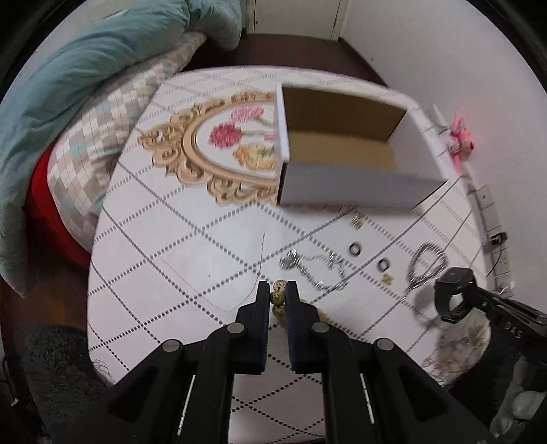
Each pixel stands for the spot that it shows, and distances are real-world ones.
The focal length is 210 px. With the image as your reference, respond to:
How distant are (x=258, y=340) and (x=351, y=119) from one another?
0.269m

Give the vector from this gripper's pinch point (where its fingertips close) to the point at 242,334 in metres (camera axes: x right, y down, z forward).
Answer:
(-0.012, 0.003, -0.061)

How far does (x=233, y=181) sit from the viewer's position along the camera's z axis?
0.726 ft

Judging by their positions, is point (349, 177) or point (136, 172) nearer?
point (349, 177)

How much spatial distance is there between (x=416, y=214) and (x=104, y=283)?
1.256 ft

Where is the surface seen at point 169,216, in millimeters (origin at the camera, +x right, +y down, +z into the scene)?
(-113, -17, 202)

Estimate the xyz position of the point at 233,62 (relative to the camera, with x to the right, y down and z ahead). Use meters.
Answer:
(-0.292, -1.171, 1.070)

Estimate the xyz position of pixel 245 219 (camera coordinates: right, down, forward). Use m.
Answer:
(-0.030, -0.012, 0.207)

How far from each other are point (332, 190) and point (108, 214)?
0.257m

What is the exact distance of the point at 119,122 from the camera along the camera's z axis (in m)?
0.246

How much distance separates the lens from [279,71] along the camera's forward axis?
1.037ft

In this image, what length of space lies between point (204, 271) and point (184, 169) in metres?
0.124

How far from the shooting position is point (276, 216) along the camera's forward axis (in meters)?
0.210

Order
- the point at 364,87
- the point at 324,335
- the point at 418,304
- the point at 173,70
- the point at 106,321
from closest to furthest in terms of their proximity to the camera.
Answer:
the point at 324,335 < the point at 106,321 < the point at 418,304 < the point at 364,87 < the point at 173,70

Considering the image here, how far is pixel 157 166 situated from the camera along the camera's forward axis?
0.728ft

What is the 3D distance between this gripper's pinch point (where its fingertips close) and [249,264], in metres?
0.066

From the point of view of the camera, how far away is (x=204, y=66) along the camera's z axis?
1037 mm

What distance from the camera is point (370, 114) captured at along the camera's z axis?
0.222 meters

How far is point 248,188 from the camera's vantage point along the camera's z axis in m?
0.219

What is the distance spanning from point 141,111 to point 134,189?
0.201m

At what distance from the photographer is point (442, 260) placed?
20.9 cm

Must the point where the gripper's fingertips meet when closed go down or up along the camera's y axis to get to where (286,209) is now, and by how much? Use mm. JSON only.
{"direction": "up", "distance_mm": 58}

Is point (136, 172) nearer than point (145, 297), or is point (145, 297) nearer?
point (145, 297)

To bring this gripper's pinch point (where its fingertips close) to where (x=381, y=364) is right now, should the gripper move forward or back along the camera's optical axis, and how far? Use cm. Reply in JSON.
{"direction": "back", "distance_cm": 8.0}

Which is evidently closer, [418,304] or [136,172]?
[418,304]

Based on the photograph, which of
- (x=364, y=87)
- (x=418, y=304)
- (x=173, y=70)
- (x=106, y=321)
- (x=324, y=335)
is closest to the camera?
(x=324, y=335)

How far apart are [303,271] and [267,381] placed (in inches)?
4.37
